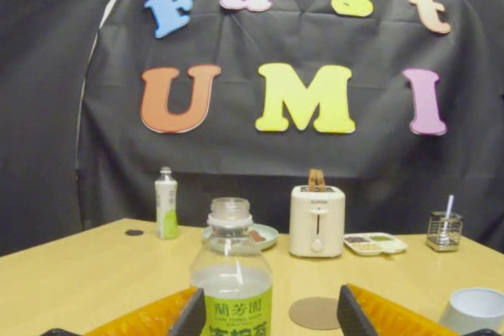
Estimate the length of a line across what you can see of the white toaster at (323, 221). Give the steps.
Physical size ≈ 12.7 cm
Endpoints: (290, 221), (344, 221)
Size in pixels = 344 - 290 = 54 px
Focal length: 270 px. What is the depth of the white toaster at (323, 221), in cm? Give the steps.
Depth = focal length · physical size / size in pixels = 270 · 12.7 / 54 = 63.5 cm
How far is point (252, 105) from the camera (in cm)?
94.8
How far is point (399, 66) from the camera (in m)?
0.91
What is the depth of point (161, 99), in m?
0.95
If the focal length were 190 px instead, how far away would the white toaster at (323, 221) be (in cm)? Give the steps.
Depth = focal length · physical size / size in pixels = 190 · 12.7 / 54 = 44.7 cm
